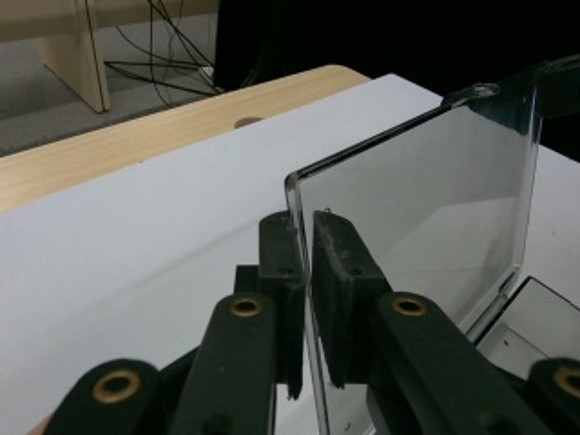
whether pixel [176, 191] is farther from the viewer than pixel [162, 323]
Yes.
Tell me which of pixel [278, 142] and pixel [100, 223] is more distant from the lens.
Pixel [278, 142].
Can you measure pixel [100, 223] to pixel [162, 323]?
3.9 inches.
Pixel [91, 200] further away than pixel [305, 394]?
Yes.
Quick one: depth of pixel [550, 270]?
12.8 inches.
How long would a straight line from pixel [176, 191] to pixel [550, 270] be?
12.2 inches.
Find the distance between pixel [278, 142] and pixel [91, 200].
7.4 inches.
